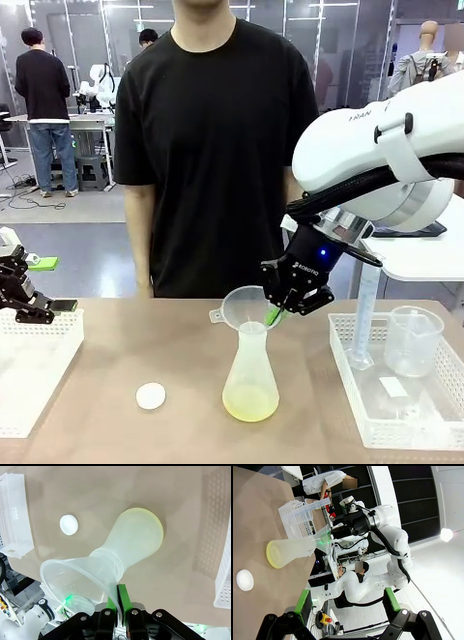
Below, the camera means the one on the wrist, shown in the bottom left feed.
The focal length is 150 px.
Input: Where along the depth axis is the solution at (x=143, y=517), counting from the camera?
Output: The depth is 26.9 cm.
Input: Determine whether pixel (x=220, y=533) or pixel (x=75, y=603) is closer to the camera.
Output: Pixel (x=75, y=603).
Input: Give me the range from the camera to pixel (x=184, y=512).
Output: That's 26.6 cm.
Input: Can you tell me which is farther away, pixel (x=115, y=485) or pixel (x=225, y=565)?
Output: Pixel (x=115, y=485) is further.
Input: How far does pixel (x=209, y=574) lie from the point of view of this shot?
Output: Maybe 28.9 cm.
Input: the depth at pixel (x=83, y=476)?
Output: 32.0 cm from the camera.
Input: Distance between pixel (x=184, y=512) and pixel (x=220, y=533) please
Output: They're about 8.4 cm apart.
